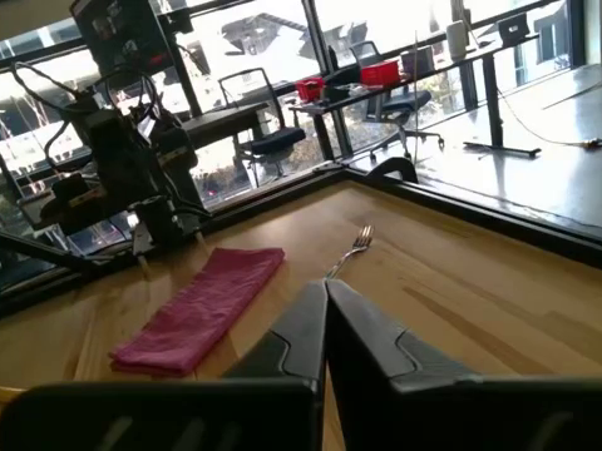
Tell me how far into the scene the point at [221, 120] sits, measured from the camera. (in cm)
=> It's 139.1 cm away.
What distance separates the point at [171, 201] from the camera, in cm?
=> Roughly 72.3 cm.
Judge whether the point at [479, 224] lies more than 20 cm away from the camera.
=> Yes
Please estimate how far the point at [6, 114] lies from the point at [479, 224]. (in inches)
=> Approximately 148.8 in.
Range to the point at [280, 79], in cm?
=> Estimated at 380.2 cm.
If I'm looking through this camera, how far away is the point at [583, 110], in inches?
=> 145.4 in, roughly.
